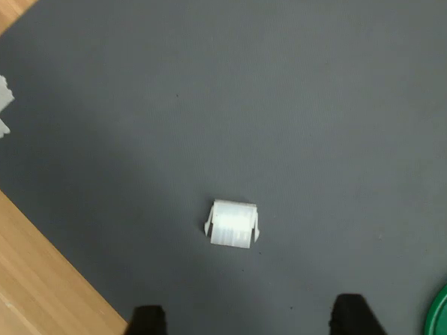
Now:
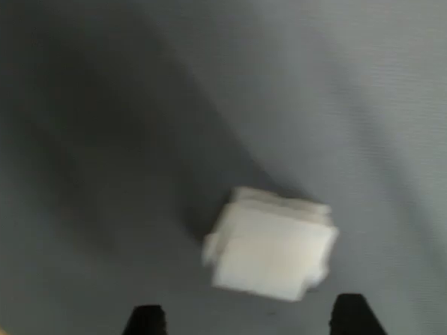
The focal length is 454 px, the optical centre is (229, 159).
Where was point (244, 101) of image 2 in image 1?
[214, 161]
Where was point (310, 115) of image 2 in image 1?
[242, 164]
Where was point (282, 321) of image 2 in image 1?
[249, 276]
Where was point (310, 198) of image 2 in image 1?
[249, 202]
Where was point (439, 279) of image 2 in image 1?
[320, 240]
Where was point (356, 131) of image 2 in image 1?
[261, 169]
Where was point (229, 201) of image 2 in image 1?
[214, 208]
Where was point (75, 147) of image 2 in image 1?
[147, 189]
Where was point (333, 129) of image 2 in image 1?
[252, 169]
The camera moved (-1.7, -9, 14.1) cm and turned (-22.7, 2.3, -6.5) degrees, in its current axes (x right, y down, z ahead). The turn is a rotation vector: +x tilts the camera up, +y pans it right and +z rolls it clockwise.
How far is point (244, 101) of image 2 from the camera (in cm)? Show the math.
Same point in image 1: (214, 161)
Lens distortion: small
Corrected for the turn = (214, 161) rotated by (22.7, -2.3, 6.5) degrees = (204, -31)
Parallax in y = -31 − 101 = -132 px
Pixels from centre = -31 − 159 = -190 px
Depth = (focal length × move down − pixels from centre × move ahead) ÷ parallax = (454 × (-9) − (-190) × 14.1) ÷ (-132) = (-4086 − (-2679)) ÷ (-132) = -1407 ÷ (-132) = 10.7 cm
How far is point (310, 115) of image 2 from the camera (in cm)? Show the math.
Same point in image 1: (242, 164)
Lens distortion: small
Corrected for the turn = (242, 164) rotated by (22.7, -2.3, 6.5) degrees = (234, -24)
Parallax in y = -24 − 115 = -139 px
Pixels from centre = -24 − 159 = -183 px
Depth = (focal length × move down − pixels from centre × move ahead) ÷ parallax = (454 × (-9) − (-183) × 14.1) ÷ (-139) = (-4086 − (-2580.3)) ÷ (-139) = -1505.7 ÷ (-139) = 10.8 cm
